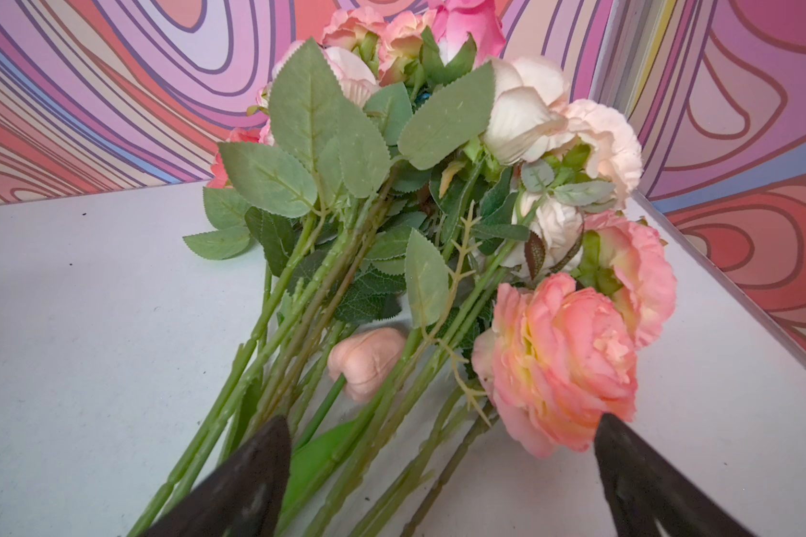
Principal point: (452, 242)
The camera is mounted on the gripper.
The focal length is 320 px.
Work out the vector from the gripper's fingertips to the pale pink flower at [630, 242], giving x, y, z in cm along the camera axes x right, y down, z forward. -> (9.5, -5.3, 6.1)
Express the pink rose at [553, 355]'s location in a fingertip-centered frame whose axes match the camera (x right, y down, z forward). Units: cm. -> (4.4, -1.3, 2.3)
